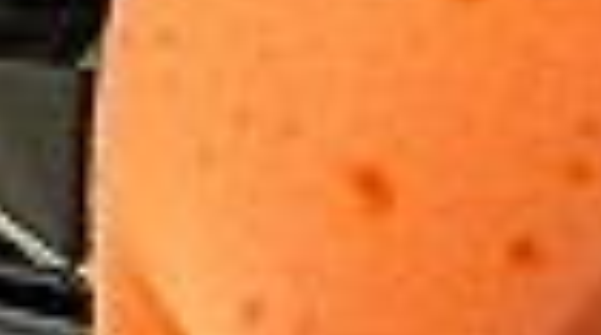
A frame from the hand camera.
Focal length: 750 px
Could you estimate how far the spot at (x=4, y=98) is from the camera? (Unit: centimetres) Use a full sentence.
The camera sees the spot at (x=4, y=98) at a depth of 23.7 cm.
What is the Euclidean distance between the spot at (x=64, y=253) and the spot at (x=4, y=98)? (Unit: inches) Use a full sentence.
The distance of the spot at (x=64, y=253) from the spot at (x=4, y=98) is about 2.5 in.
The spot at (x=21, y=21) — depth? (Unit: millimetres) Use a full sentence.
From where the picture was taken, the spot at (x=21, y=21) is about 360 mm away.
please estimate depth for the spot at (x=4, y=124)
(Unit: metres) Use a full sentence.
Along the camera's viewing axis, the spot at (x=4, y=124) is 0.238 m out.
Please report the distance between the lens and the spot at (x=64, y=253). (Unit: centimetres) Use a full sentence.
The spot at (x=64, y=253) sits 26.6 cm from the camera.
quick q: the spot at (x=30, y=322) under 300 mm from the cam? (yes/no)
no
